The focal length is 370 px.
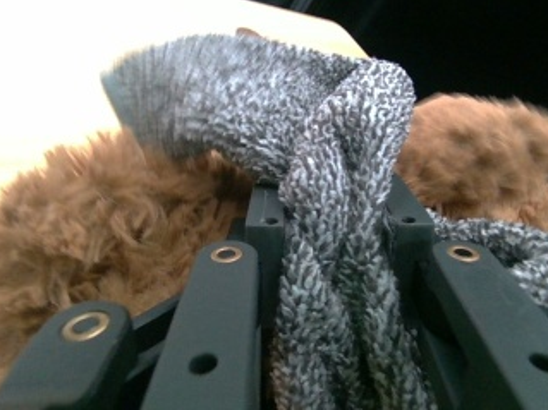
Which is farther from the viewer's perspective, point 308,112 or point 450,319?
point 308,112

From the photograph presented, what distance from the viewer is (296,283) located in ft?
0.268

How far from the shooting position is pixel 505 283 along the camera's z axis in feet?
0.210

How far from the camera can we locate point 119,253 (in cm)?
9.8

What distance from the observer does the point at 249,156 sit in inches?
3.90

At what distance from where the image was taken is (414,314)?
82 millimetres

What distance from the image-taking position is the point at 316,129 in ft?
0.299

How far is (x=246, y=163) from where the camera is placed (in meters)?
0.100

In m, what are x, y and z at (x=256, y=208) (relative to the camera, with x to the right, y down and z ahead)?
(-0.004, 0.001, 0.090)

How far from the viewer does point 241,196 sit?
11.1cm

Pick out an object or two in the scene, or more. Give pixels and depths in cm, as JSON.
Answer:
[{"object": "brown fur", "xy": [91, 222], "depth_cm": 9.7}]

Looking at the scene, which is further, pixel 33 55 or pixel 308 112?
pixel 33 55

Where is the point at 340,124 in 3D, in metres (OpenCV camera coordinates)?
(0.016, -0.020, 0.089)

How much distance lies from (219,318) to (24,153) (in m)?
0.192

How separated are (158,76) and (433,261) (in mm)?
84

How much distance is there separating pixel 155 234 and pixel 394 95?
7.1 cm
